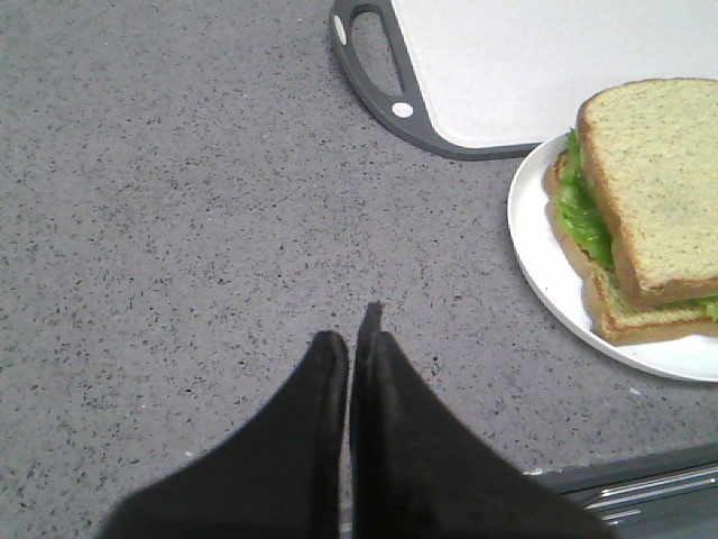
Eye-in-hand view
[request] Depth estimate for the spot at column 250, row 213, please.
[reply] 34.8 centimetres
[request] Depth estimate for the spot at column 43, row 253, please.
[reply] 32.4 centimetres
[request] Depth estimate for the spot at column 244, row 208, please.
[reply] 35.0 centimetres
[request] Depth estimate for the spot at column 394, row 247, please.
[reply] 33.8 centimetres
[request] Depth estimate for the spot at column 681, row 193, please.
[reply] 29.2 centimetres
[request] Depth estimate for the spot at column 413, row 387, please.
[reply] 9.5 centimetres
